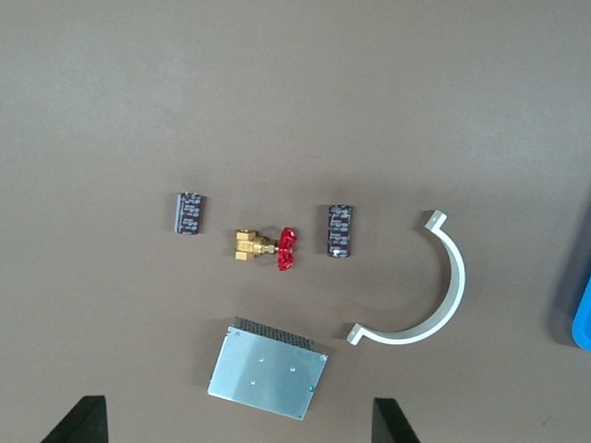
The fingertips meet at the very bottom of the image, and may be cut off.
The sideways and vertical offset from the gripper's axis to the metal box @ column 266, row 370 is 1 cm to the right and 12 cm down.
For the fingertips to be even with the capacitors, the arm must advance 38 cm.
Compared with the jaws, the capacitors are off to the left.
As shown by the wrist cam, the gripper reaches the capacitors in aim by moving up.
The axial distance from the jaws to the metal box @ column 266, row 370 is 40 cm.
